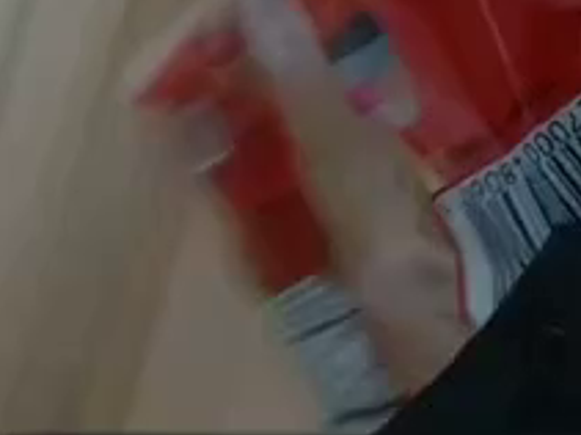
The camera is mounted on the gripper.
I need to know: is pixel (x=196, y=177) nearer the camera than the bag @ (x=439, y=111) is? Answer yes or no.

no

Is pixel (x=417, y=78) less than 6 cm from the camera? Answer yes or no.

no

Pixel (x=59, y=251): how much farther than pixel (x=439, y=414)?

It's 14 cm deeper.

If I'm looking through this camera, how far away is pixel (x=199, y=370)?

Maybe 19 cm.

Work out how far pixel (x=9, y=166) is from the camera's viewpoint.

Estimated at 21 cm.

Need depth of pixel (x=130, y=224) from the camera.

20 cm or so.

